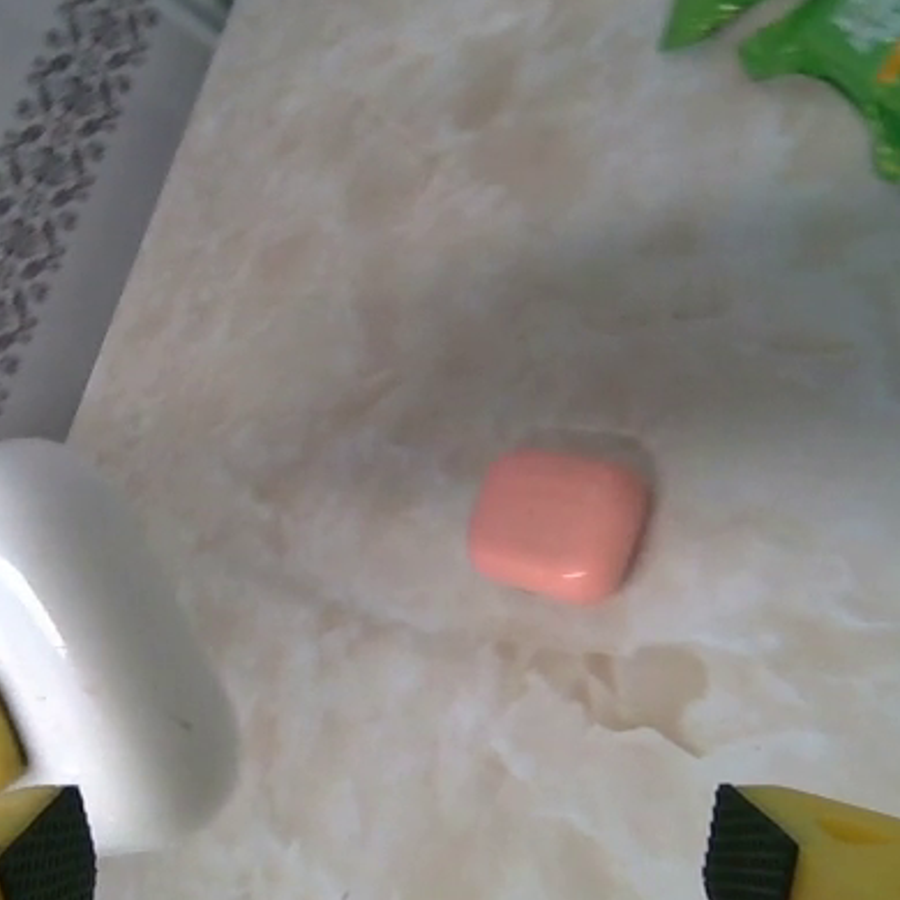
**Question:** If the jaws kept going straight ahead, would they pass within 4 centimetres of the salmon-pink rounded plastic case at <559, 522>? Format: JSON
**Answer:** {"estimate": false}

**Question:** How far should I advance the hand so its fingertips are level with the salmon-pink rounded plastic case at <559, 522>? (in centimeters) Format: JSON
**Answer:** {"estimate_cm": 16.8}

